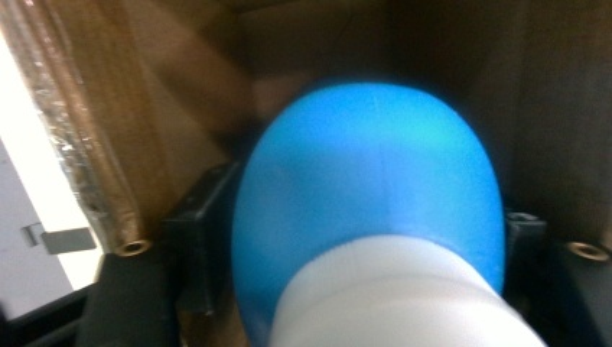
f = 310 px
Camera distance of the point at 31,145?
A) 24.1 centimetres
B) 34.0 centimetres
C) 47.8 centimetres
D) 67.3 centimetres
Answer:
A)
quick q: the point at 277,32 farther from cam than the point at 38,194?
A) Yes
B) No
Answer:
B)
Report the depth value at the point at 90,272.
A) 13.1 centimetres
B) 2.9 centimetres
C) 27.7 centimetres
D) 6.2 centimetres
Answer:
C)
